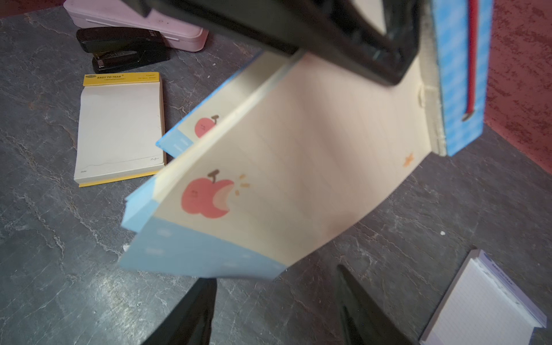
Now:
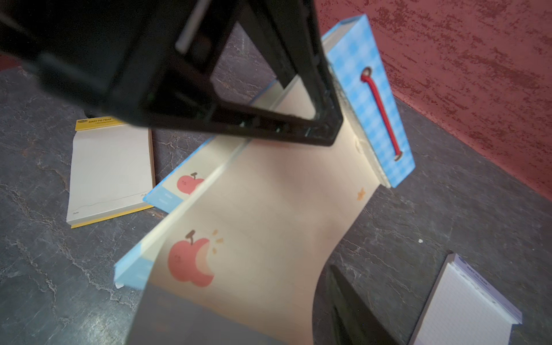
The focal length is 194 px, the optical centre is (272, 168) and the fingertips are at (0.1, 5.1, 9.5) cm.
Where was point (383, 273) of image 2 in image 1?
[400, 263]
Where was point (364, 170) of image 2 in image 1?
[418, 130]
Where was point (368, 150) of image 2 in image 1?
[434, 102]
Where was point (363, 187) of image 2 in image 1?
[412, 152]
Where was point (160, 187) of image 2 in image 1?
[175, 131]
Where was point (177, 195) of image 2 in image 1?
[193, 141]
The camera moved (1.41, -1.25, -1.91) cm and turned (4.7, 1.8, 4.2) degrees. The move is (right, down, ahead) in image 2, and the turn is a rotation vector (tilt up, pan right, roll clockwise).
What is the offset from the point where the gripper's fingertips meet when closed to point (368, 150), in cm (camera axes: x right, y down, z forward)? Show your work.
In image 1: (434, 102)
Lens distortion: small
Without the rotation = (434, 102) rotated by (-4.7, -1.8, -4.2) degrees = (416, 110)
Disparity in x = 416 − 368 = 48 px
Pixels from centre = 416 − 272 = 144 px
Depth = (focal length × move right − pixels from centre × move ahead) / disparity = (194 × 1.41 − 144 × (-1.91)) / 48 = (273.54 − (-275.04)) / 48 = 548.58 / 48 = 11.4 cm
Right of the camera = (x − centre x) × depth / focal length = (368 − 272) × 11.4 / 194 = 5.6 cm
Down from the camera = (y − centre y) × depth / focal length = (150 − 168) × 11.4 / 194 = -1.1 cm
From the fingertips = (right, down, depth) − fingertips = (5.6, -1.1, 11.4) − (0.1, 5.1, 9.5) = (5.5, -6.2, 1.9) cm
If I closed now, would that point be between the fingertips? no
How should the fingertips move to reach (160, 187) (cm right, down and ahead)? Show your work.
In image 1: (175, 131)
Lens distortion: small, but non-square pixels can throw off triangulation
Depth by eye ≈ 11.6 cm
Right of the camera = (x − centre x) × depth / focal length = (160 − 272) × 11.6 / 194 = -6.7 cm
Down from the camera = (y − centre y) × depth / focal length = (187 − 168) × 11.6 / 194 = 1.1 cm
From the fingertips = (right, down, depth) − fingertips = (-6.7, 1.1, 11.6) − (0.1, 5.1, 9.5) = (-6.8, -4.0, 2.1) cm
If I closed now, would that point be between the fingertips? no
